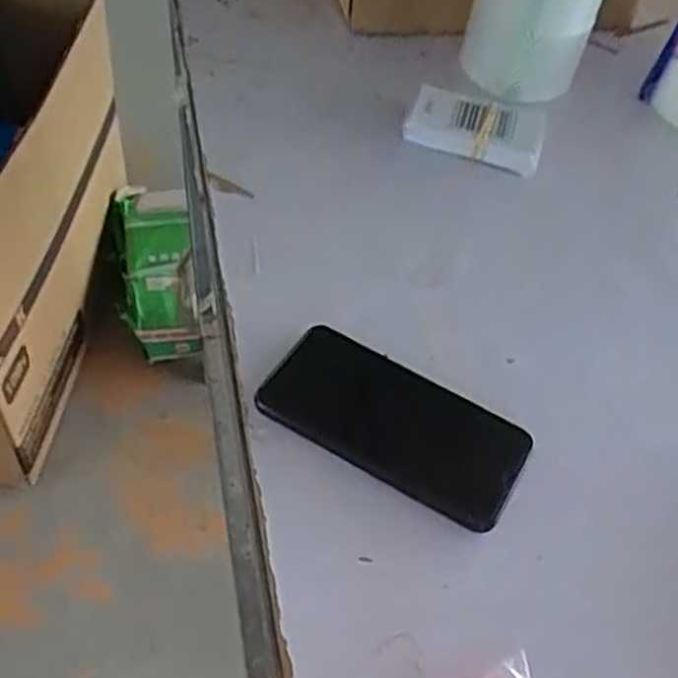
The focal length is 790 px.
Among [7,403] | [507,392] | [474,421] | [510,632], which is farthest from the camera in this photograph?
[7,403]

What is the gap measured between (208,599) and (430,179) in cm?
77.7

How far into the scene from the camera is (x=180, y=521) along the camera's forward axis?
1.234 m

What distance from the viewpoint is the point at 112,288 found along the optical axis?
1487 mm

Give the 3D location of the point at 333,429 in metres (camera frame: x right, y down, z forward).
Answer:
(-0.003, 0.054, 0.462)

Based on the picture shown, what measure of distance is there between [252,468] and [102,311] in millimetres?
1059

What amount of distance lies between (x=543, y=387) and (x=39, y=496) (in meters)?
0.970

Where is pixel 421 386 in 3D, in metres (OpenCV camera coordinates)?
(0.050, 0.030, 0.477)

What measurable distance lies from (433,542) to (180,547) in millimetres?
856

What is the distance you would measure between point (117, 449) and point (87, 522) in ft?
0.450

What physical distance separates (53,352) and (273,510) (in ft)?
2.870

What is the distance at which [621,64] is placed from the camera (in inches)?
32.79

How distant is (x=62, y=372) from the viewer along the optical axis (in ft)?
4.181

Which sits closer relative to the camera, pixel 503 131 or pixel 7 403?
pixel 503 131

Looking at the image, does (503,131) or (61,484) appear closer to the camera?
(503,131)

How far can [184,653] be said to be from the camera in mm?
1106

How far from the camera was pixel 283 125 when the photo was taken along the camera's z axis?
669 millimetres

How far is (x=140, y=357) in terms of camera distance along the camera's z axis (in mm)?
1478

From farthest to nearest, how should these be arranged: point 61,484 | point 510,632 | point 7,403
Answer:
point 61,484
point 7,403
point 510,632

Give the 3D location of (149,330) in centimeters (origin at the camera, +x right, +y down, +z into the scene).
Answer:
(-33.9, -1.3, 142.2)

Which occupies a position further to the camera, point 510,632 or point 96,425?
point 96,425

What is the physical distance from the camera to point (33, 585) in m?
1.168

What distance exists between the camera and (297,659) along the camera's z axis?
383mm
